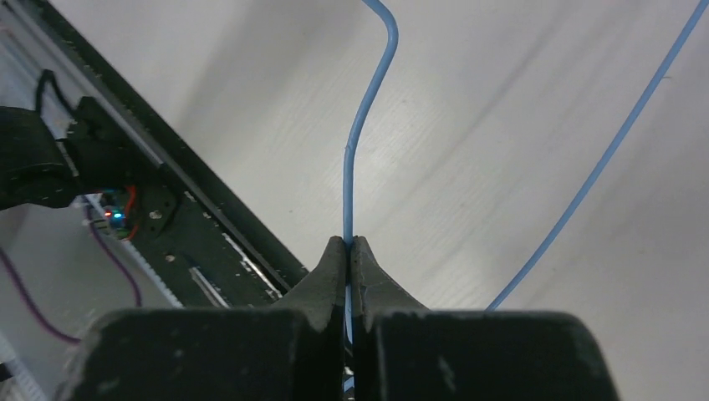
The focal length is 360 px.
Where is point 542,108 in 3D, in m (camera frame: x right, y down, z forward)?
(0.144, -0.071, 0.273)

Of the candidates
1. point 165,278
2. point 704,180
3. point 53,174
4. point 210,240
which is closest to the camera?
point 704,180

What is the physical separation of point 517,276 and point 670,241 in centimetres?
10.4

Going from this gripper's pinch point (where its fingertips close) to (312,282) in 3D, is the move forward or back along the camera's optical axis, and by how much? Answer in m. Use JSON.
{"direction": "back", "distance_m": 0.055}

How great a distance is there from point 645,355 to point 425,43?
294mm

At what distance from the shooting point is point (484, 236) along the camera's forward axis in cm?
29.9

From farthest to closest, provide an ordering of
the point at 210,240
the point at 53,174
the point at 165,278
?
the point at 165,278 → the point at 210,240 → the point at 53,174

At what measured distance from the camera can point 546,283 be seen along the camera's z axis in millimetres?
286

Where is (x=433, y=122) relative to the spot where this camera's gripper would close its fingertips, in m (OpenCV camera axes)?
(0.070, -0.084, 0.154)

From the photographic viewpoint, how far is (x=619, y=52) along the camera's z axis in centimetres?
25.2

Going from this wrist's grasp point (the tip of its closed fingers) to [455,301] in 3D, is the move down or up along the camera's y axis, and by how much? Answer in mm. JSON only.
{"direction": "down", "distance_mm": 70}

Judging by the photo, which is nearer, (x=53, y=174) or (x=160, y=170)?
(x=53, y=174)

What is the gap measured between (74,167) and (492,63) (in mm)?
405

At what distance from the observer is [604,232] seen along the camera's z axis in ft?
0.877

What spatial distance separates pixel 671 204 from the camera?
0.823ft

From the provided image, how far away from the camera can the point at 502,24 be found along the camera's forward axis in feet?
0.908

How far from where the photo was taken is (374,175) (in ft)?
1.078

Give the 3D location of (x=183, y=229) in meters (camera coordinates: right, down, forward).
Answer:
(-0.196, 0.032, 0.417)

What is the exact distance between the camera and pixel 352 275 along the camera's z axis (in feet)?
0.344

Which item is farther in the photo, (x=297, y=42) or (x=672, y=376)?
(x=297, y=42)

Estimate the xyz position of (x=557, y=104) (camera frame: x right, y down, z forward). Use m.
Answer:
(0.153, -0.073, 0.269)

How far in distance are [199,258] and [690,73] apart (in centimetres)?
46.2

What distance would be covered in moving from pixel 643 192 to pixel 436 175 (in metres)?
0.147

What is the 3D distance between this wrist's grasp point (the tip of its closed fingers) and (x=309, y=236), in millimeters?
216

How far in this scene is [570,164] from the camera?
27.0 cm

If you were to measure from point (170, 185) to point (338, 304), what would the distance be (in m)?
0.396

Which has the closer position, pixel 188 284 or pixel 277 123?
pixel 277 123
